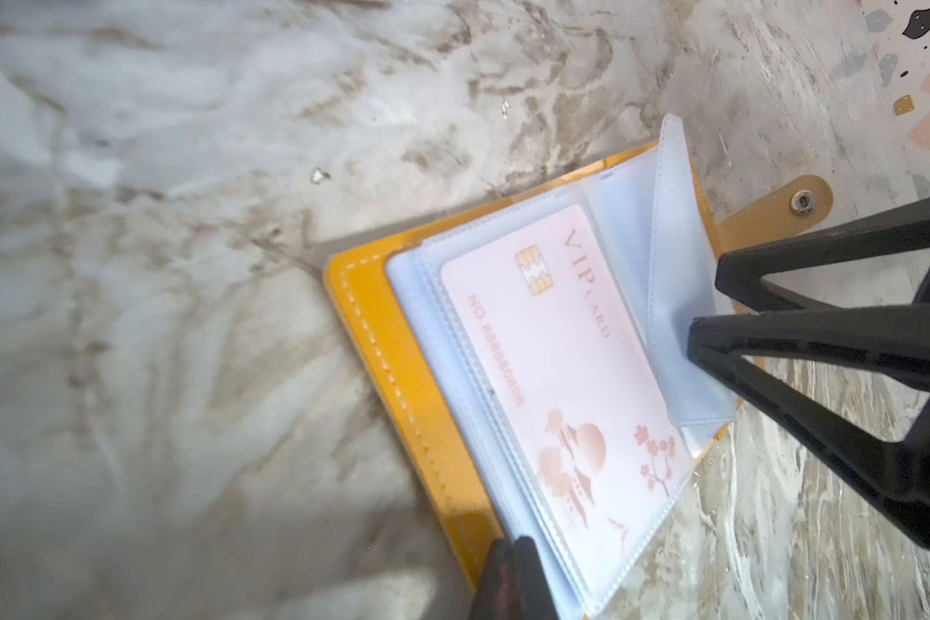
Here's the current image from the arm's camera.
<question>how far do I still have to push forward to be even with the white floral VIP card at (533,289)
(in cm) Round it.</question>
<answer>4 centimetres.</answer>
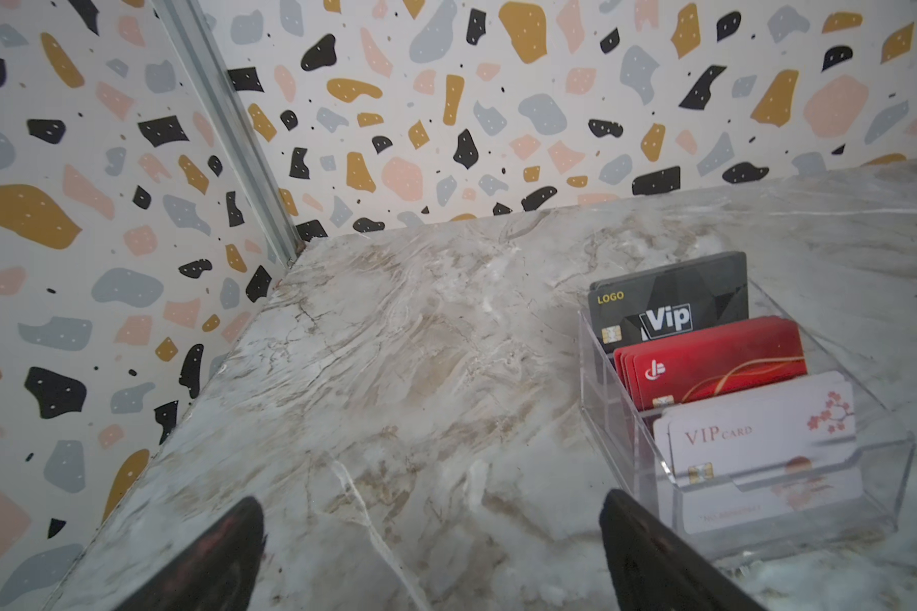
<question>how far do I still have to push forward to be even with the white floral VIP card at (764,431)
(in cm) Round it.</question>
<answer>6 centimetres.</answer>
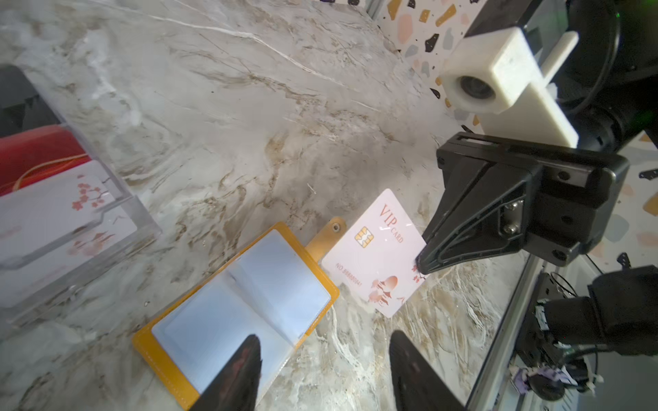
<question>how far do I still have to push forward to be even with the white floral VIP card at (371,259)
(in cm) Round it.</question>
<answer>5 centimetres.</answer>
